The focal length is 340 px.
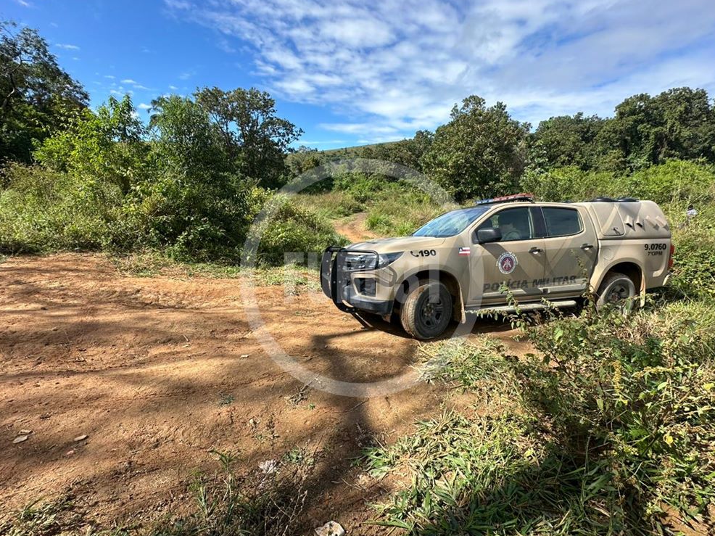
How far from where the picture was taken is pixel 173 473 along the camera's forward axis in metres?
2.00

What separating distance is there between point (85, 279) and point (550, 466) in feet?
22.8

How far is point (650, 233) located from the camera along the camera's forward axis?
16.0 ft

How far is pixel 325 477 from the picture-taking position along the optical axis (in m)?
2.04

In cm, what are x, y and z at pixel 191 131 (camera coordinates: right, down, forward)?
(-385, -316, 806)

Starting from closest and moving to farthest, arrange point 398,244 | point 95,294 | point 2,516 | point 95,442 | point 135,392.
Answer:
point 2,516 → point 95,442 → point 135,392 → point 398,244 → point 95,294

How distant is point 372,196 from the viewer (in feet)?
81.8

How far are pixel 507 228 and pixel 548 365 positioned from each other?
8.17 ft

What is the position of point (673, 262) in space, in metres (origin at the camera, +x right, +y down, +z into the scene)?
(5.63, -0.10, 5.98)

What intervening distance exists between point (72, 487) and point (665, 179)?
82.2ft

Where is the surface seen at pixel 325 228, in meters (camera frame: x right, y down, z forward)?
(-1.22, -1.51, 13.02)

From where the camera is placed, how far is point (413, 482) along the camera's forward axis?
1.96 m

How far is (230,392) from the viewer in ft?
9.46

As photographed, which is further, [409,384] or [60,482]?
[409,384]

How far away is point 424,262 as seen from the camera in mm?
3952

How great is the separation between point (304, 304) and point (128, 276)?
340 centimetres

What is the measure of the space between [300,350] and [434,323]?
5.35ft

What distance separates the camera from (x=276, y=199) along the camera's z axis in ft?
41.1

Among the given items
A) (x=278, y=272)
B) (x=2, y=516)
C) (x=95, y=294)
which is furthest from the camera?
(x=278, y=272)

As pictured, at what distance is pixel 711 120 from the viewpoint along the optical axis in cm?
4158

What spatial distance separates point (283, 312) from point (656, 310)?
207 inches

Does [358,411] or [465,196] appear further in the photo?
[465,196]

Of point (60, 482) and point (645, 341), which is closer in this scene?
point (60, 482)
